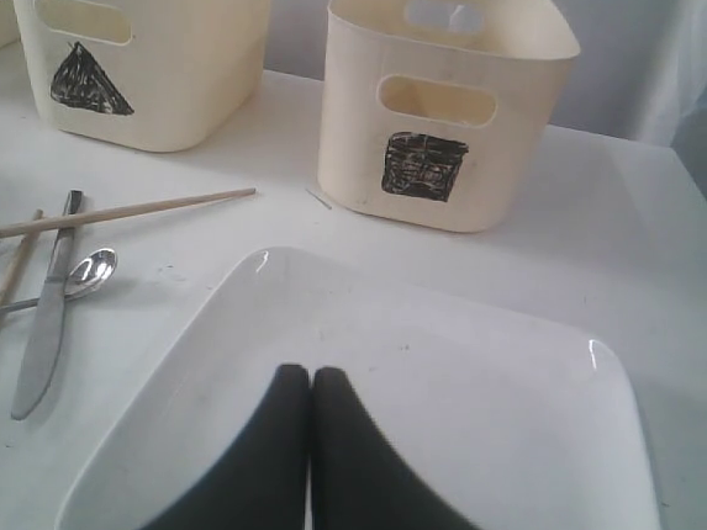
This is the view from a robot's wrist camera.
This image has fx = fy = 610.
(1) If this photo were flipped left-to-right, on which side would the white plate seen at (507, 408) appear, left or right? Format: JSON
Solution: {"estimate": "left"}
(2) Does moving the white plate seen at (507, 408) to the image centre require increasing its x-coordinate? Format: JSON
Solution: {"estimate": "no"}
